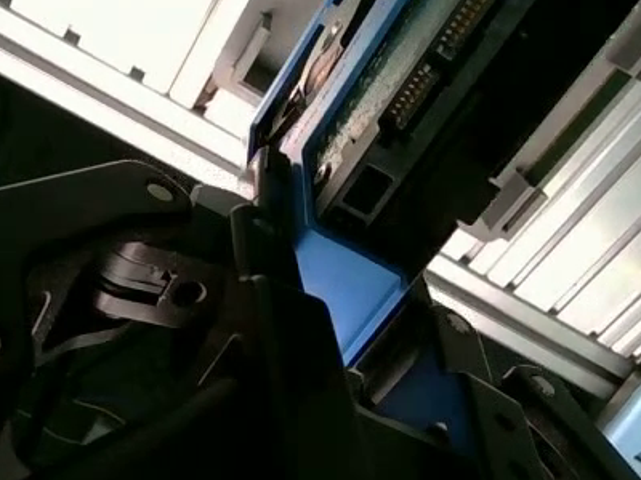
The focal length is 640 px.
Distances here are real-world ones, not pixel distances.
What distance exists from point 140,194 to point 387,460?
0.190 ft

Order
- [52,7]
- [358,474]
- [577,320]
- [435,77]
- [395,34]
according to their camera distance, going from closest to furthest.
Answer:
[358,474], [435,77], [395,34], [52,7], [577,320]

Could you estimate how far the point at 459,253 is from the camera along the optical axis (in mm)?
429

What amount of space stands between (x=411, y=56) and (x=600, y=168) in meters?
0.321

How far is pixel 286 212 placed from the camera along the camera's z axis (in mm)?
137

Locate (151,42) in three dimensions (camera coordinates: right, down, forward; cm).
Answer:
(-9.5, -11.1, 35.1)

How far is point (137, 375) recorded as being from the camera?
4.886 ft

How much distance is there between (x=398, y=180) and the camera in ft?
0.420

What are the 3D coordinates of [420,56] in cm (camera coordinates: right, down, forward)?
(1.9, -3.5, 12.3)

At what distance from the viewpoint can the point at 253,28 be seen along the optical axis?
0.346 meters

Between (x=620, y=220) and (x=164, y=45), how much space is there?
1.007ft

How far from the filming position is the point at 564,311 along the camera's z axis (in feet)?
1.499

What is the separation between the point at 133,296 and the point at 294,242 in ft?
0.119

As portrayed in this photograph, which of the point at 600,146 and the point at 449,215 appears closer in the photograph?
the point at 449,215

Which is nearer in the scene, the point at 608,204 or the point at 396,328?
the point at 396,328

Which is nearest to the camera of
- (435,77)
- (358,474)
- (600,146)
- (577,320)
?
(358,474)

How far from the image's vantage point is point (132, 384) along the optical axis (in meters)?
1.502

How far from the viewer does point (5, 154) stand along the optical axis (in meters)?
1.225

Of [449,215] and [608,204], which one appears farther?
[608,204]

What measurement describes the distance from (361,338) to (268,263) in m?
0.038

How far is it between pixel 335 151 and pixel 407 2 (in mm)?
37

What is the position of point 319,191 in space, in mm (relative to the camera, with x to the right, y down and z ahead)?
(0, -11, 139)

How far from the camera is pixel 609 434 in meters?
0.472
